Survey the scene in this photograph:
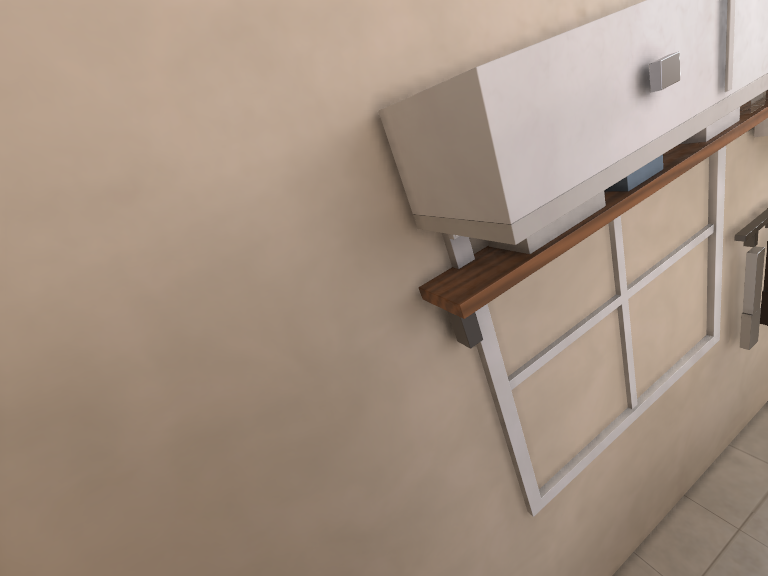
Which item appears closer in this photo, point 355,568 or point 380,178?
point 380,178

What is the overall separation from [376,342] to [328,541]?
60.7 cm

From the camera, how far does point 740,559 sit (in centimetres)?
188.7

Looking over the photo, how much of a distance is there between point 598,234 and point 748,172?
3.416ft

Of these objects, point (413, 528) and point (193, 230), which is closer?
point (193, 230)

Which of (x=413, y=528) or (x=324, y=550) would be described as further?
(x=413, y=528)

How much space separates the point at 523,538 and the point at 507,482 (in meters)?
0.356

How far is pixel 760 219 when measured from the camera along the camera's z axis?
5.524 ft

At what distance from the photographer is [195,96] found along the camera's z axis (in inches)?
26.28

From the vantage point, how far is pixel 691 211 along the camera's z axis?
151.9 centimetres

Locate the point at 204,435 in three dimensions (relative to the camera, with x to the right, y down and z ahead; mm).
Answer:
(-403, 331, 817)

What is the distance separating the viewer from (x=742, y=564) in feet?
6.131

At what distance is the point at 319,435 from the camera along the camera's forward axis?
3.127 ft

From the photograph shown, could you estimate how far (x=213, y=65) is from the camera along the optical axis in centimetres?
66.9

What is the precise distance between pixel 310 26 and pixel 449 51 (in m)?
0.339

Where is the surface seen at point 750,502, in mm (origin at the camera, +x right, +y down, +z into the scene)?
(2085, 1220, 2074)

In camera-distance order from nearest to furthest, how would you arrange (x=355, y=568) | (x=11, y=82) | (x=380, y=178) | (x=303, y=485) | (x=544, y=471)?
(x=11, y=82) < (x=380, y=178) < (x=303, y=485) < (x=355, y=568) < (x=544, y=471)

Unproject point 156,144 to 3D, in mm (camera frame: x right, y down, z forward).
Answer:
(-411, -259, 658)

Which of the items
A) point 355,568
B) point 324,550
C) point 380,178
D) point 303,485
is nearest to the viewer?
point 380,178

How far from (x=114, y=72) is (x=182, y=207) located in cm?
23.4

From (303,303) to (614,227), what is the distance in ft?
3.653

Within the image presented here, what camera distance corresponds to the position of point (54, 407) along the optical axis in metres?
0.679

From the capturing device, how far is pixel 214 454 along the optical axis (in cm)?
83.8
